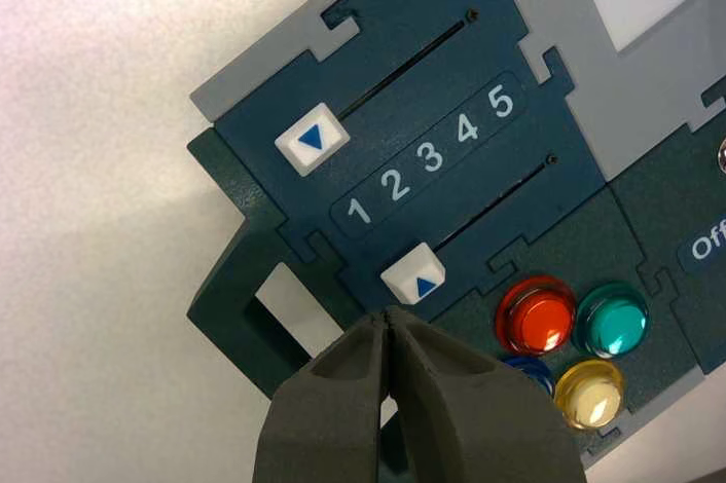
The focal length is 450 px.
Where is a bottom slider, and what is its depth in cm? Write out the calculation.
Pixel: (414, 276)
Edge pixels: (392, 293), (437, 258)
Size in pixels = √((437 - 392)² + (293 - 258)²) = 57 px
Physical size ≈ 1.9 cm
Distance from the camera = focal length · physical size / size in pixels = 450 · 1.9 / 57 = 15.0 cm
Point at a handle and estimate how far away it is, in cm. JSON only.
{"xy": [240, 308], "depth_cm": 14.9}
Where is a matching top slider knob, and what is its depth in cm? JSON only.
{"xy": [311, 140], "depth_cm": 12.5}
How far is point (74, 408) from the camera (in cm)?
23.9
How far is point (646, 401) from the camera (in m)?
0.194
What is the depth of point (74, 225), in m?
0.215
